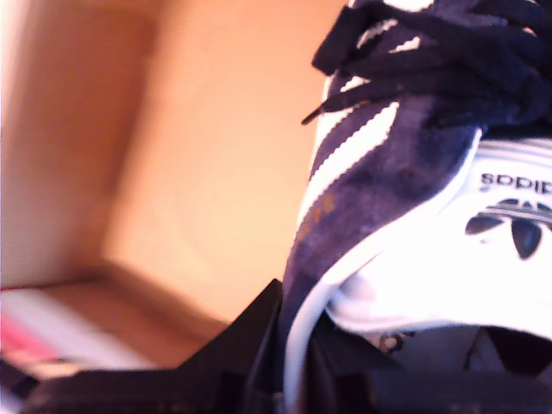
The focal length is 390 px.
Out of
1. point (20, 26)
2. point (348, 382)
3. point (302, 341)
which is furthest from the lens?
point (20, 26)

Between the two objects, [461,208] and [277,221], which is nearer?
[461,208]

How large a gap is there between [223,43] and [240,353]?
0.297 meters

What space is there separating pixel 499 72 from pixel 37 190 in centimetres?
31.1

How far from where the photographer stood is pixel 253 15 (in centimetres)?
31.7

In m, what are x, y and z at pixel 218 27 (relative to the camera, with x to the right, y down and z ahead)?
(-0.052, -0.150, 0.329)

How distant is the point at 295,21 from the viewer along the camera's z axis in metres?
0.303

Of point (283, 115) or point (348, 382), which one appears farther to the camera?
point (283, 115)

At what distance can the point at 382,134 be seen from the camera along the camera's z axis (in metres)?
0.084

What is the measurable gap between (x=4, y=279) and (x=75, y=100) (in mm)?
143

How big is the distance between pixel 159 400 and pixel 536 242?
68mm

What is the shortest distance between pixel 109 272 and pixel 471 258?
1.114 feet

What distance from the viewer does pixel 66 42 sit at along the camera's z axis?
0.282 m

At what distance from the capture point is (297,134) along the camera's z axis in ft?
0.983

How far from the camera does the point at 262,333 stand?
0.093 meters

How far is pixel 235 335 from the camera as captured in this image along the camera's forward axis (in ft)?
0.300

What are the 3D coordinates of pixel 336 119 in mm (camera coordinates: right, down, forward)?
(14, -22, 97)

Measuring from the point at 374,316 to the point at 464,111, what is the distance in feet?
0.146

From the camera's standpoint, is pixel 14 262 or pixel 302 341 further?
pixel 14 262

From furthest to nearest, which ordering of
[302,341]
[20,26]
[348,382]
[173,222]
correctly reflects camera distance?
[173,222] → [20,26] → [302,341] → [348,382]

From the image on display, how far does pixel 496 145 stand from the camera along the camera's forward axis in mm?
78

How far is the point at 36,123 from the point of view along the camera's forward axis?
0.281m

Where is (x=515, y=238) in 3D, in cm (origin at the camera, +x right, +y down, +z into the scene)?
(4.3, 0.6, 7.2)
